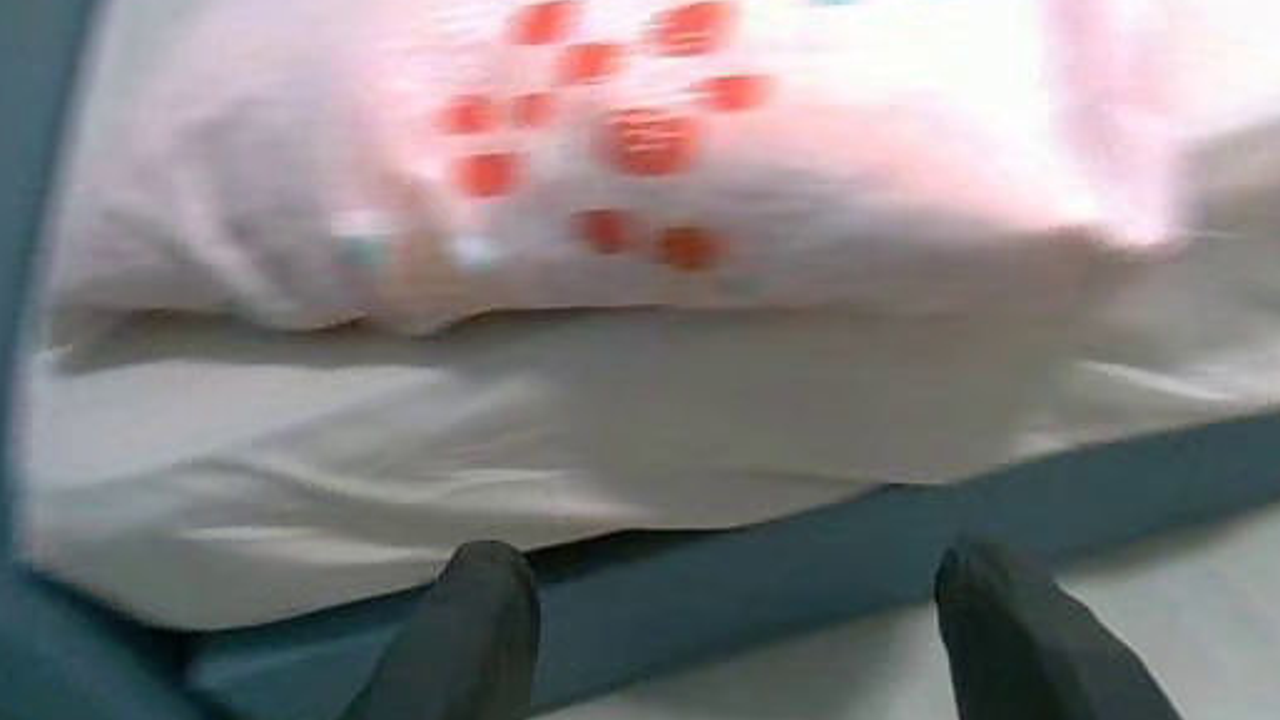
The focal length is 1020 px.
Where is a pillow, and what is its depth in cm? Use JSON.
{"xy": [564, 88], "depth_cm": 47.2}
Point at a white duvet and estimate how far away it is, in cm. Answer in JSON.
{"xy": [220, 474], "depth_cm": 58.0}
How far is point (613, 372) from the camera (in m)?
0.559
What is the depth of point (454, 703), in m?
0.076
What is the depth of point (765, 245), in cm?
45.9
